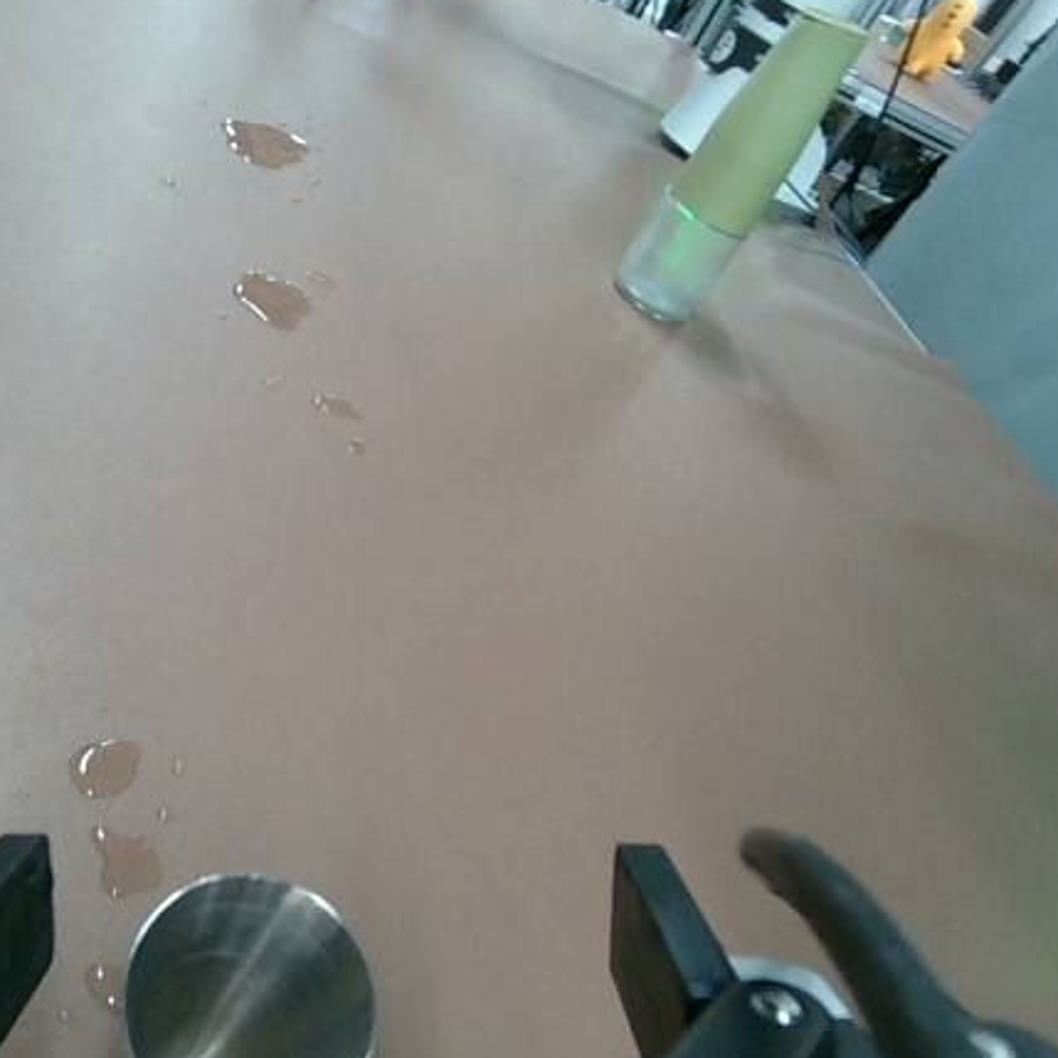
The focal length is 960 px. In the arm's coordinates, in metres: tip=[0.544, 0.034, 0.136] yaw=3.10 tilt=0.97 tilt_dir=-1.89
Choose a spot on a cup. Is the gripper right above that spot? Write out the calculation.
Cup: pixel (250, 987)
Where the gripper would land: (272, 973)
Gap right in the picture ≈ -0.003 m
Gap up in the picture ≈ 0.000 m
Picture right, in the arm's axes = (cos(yaw), sin(yaw)) = (cos(3.10), sin(3.10)) = (-0.999, 0.042)
Picture up, in the arm's axes = (-sin(yaw), cos(yaw)) = (-0.042, -0.999)
Move = gap right * picture right + gap up * picture up = -0.003 * (-0.999, 0.042) + 0.000 * (-0.042, -0.999) = (0.003, 0.000) m
New position = tip + move = (0.544, 0.034) + (0.003, 0.000) = (0.547, 0.034) m
Distance to move = sqrt(0.003^2 + 0.000^2) = 0.003 m
Lined up (within 0.02 m)? 0.003 < 0.02, so yes
